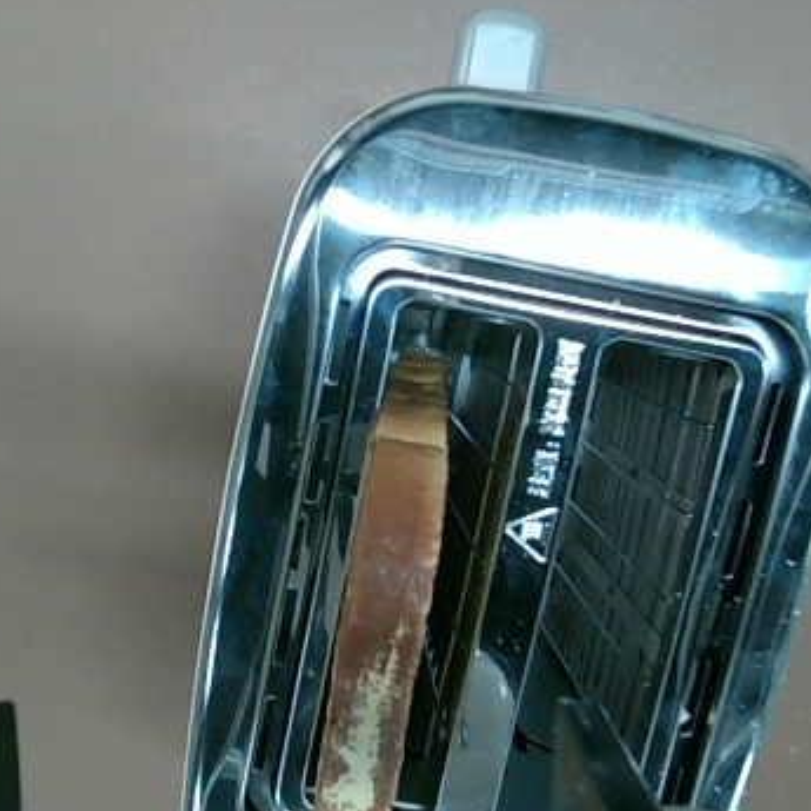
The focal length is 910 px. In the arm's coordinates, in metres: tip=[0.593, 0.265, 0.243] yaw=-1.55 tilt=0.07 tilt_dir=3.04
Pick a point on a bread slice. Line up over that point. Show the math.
Bread slice: at (386, 579)
Where the gripper would land: (308, 576)
Offset right in the picture: about 0.018 m
Offset up in the picture: about 0.015 m
Picture right, in the arm's axes = (cos(yaw), sin(yaw)) = (cos(-1.55), sin(-1.55)) = (0.021, -1.000)
Picture up, in the arm's axes = (-sin(yaw), cos(yaw)) = (1.000, 0.021)
Move = offset right * picture right + offset up * picture up = 0.018 * (0.021, -1.000) + 0.015 * (1.000, 0.021) = (0.015, -0.018) m
Goal = tip + move = (0.593, 0.265) + (0.015, -0.018) = (0.608, 0.247) m
Distance to move = sqrt(0.015^2 + (-0.018)^2) = 0.023 m
Lined up before moving (within 0.02 m)? 0.023 >= 0.02, so no
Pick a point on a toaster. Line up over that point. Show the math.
Toaster: at (809, 273)
Where the gripper would land: (308, 576)
Offset right in the picture: about 0.127 m
Offset up in the picture: about 0.074 m
Picture right, in the arm's axes = (cos(yaw), sin(yaw)) = (cos(-1.55), sin(-1.55)) = (0.021, -1.000)
Picture up, in the arm's axes = (-sin(yaw), cos(yaw)) = (1.000, 0.021)
Move = offset right * picture right + offset up * picture up = 0.127 * (0.021, -1.000) + 0.074 * (1.000, 0.021) = (0.077, -0.125) m
Goal = tip + move = (0.593, 0.265) + (0.077, -0.125) = (0.670, 0.140) m
Distance to move = sqrt(0.077^2 + (-0.125)^2) = 0.147 m
Lined up before moving (within 0.02 m)? 0.147 >= 0.02, so no
